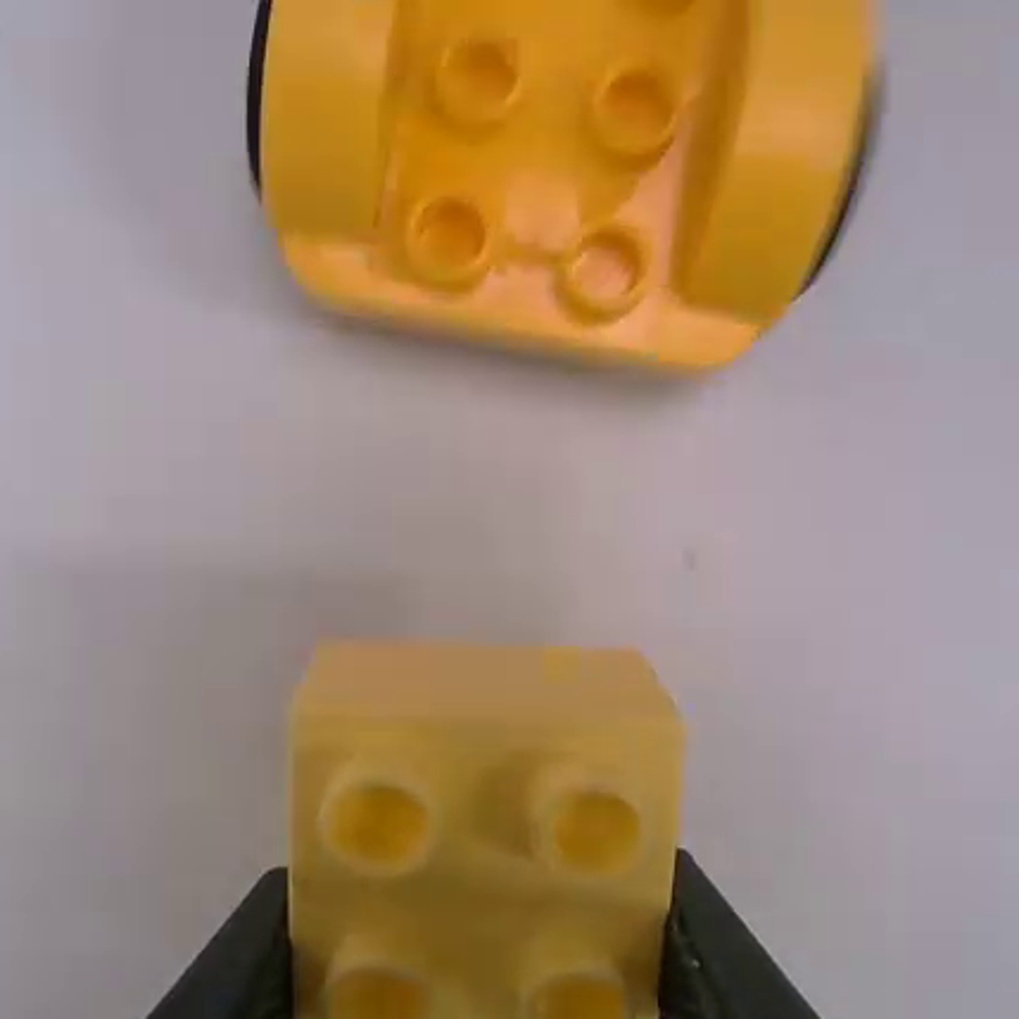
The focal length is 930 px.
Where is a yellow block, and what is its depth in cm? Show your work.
Position in the image: (568, 176)
Endpoints: (262, 182), (846, 182)
Apparent size = 846 - 262 = 584 px
True size ~ 5.6 cm
Depth = focal length * true size / apparent size = 930 * 5.6 / 584 = 8.9 cm
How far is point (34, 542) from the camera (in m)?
0.119
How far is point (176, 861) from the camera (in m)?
0.122
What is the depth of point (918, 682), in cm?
12.0
